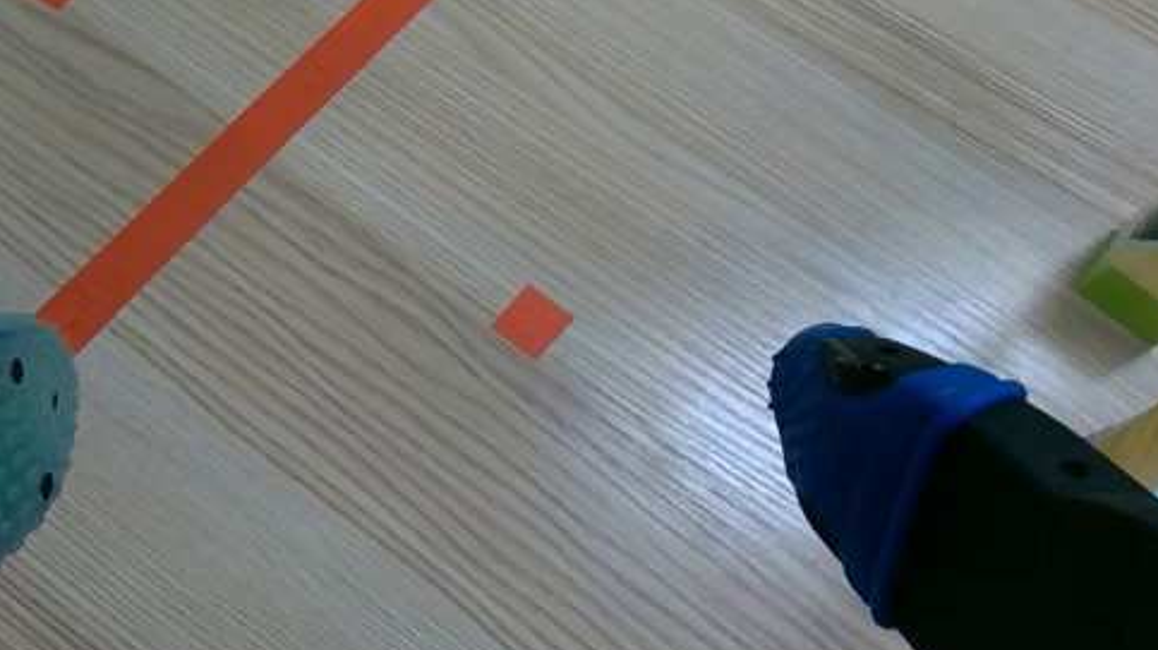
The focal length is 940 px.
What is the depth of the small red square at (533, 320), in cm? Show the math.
Physical span ≈ 2.0 cm
Opposite edges: (513, 345), (549, 301)
Span in the image = √((549 − 513)² + (345 − 301)²) = 57 px
Distance = focal length × physical span / span in the image = 940 × 2.0 / 57 = 33.0 cm
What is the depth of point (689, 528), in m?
0.296
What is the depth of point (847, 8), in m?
0.380
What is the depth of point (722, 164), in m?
0.347
